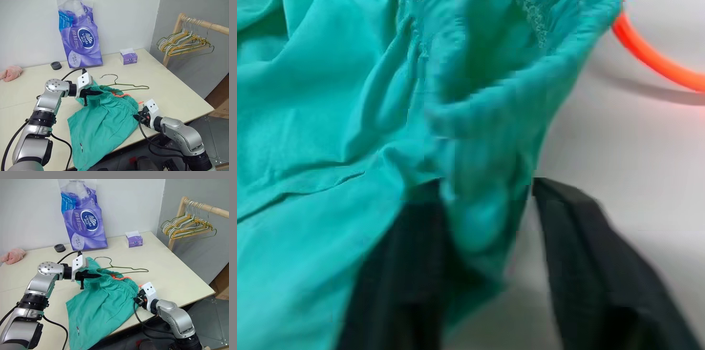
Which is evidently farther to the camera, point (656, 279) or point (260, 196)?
point (260, 196)

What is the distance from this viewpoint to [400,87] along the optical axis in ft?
0.377

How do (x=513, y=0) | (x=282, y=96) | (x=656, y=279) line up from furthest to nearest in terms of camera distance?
(x=282, y=96)
(x=513, y=0)
(x=656, y=279)

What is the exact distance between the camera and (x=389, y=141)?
0.373ft

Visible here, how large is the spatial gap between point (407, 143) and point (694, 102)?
0.097 m

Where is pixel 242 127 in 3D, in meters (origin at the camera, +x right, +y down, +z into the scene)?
(-0.075, -0.016, 0.118)

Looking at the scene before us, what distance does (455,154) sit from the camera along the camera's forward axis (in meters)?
0.065

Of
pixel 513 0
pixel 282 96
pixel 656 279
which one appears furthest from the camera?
pixel 282 96

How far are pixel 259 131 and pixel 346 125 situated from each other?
0.096 ft

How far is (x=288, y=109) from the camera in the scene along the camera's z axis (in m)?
0.119

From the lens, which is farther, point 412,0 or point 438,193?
point 412,0

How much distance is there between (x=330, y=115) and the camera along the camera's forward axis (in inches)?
4.68

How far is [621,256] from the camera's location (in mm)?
69

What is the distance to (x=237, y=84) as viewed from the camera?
0.118 meters

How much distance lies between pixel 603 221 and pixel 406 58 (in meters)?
0.078

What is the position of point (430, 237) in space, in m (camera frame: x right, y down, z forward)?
(-0.007, 0.011, 0.067)

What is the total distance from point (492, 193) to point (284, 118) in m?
0.080

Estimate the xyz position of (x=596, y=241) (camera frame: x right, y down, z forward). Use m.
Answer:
(0.023, 0.012, 0.071)

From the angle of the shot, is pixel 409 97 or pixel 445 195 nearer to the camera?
pixel 445 195

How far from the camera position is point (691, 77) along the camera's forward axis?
0.127m

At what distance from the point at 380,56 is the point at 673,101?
100 millimetres

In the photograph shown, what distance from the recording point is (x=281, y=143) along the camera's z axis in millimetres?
114
